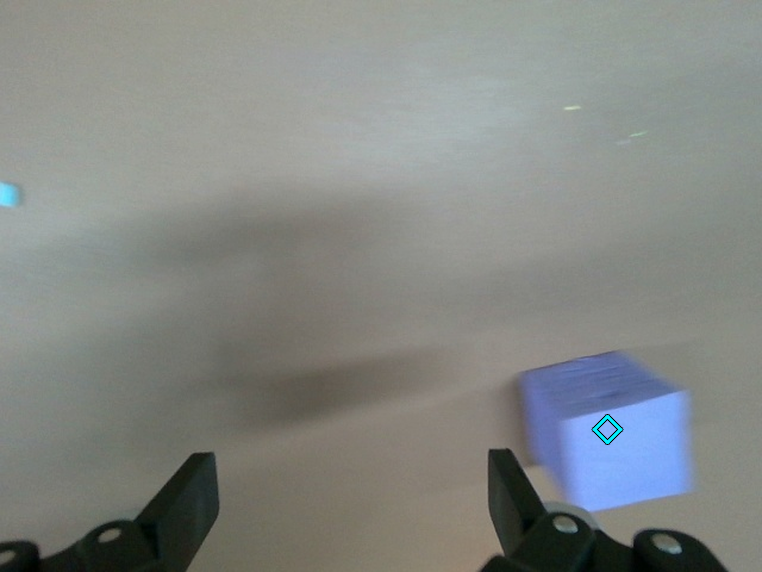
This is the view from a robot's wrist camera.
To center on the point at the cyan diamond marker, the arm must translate right.
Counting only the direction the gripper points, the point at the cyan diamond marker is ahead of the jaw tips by 6.6 cm.
